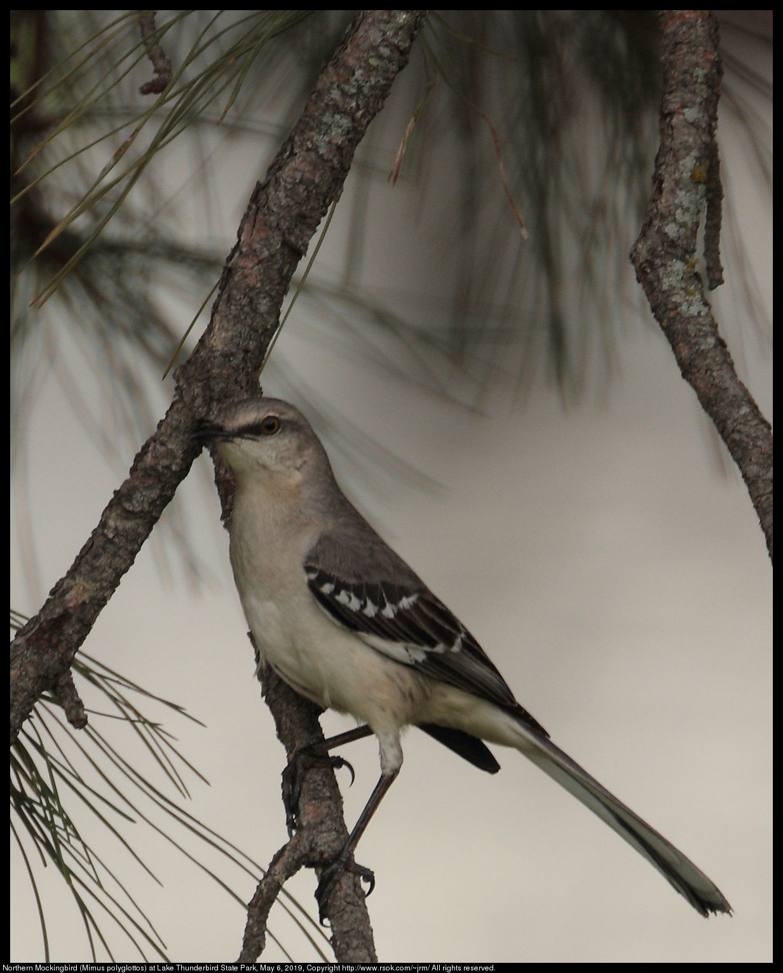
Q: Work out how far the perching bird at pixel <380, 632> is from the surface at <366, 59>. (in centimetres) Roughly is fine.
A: Approx. 17 cm
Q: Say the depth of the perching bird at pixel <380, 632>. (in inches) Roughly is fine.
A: Approx. 18 in
